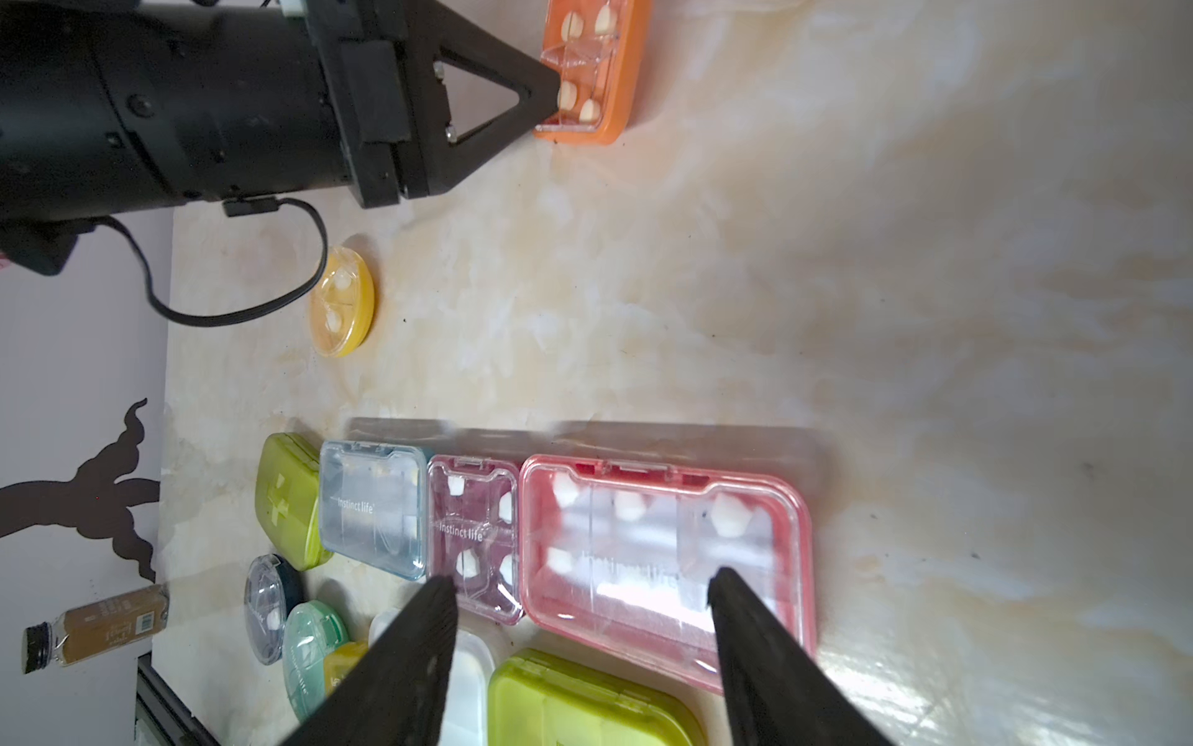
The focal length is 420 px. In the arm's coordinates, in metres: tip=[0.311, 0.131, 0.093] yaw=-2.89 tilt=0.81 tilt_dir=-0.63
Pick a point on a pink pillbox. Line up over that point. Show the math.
Pink pillbox: pixel (664, 555)
Where the gripper would land: (693, 535)
Gap right in the picture ≈ -0.011 m
Gap up in the picture ≈ -0.008 m
Picture right, in the arm's axes = (cos(yaw), sin(yaw)) = (cos(-2.89), sin(-2.89)) = (-0.969, -0.249)
Picture up, in the arm's axes = (-sin(yaw), cos(yaw)) = (0.249, -0.969)
Move = gap right * picture right + gap up * picture up = -0.011 * (-0.969, -0.249) + (-0.008) * (0.249, -0.969) = (0.009, 0.010) m
Goal = tip + move = (0.311, 0.131) + (0.009, 0.010) = (0.320, 0.141) m
Distance to move = sqrt(0.009^2 + 0.010^2) = 0.013 m
Lined up before the move (within 0.02 m)? 0.013 < 0.02, so yes
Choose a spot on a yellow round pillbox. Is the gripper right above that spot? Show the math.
Yellow round pillbox: pixel (342, 303)
Where the gripper would land: (693, 535)
Gap right in the picture ≈ -0.257 m
Gap up in the picture ≈ 0.118 m
Picture right, in the arm's axes = (cos(yaw), sin(yaw)) = (cos(-2.89), sin(-2.89)) = (-0.969, -0.249)
Picture up, in the arm's axes = (-sin(yaw), cos(yaw)) = (0.249, -0.969)
Move = gap right * picture right + gap up * picture up = -0.257 * (-0.969, -0.249) + 0.118 * (0.249, -0.969) = (0.278, -0.050) m
Goal = tip + move = (0.311, 0.131) + (0.278, -0.050) = (0.589, 0.081) m
Distance to move = sqrt(0.278^2 + (-0.050)^2) = 0.282 m
Lined up (within 0.02 m)? 0.282 >= 0.02, so no
